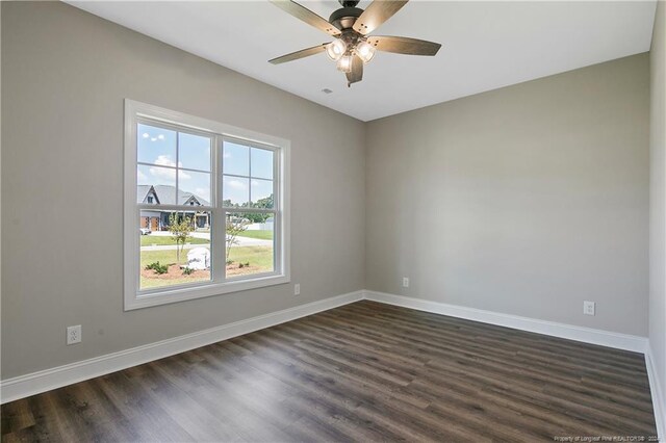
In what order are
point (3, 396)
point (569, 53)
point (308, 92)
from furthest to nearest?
1. point (308, 92)
2. point (569, 53)
3. point (3, 396)

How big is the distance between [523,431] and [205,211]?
317cm

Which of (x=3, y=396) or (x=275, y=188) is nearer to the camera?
(x=3, y=396)

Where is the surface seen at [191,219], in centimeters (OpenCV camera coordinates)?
(-144, -2, 336)

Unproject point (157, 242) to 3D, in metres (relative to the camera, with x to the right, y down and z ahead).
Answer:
(-1.65, 0.20, 3.10)

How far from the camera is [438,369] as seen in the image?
9.04 ft

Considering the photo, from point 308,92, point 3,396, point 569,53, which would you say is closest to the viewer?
point 3,396

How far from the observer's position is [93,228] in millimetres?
2617

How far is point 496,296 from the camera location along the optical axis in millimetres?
3980

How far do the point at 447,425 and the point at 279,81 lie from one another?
363cm

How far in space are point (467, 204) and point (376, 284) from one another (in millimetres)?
1865

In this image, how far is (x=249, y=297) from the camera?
3.73 m

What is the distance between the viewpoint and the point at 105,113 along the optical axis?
268 cm

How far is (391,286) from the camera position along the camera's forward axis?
4.99 meters

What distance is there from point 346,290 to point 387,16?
376 cm

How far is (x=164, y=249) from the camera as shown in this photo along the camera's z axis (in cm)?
316

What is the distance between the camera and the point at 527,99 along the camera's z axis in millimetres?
3760

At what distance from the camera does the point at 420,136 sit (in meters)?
4.67

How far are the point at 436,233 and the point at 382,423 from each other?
2936mm

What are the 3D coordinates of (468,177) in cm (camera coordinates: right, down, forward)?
(174, -57, 423)

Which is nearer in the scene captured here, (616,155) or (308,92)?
(616,155)

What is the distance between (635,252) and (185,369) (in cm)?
423

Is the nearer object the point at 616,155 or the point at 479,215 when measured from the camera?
the point at 616,155
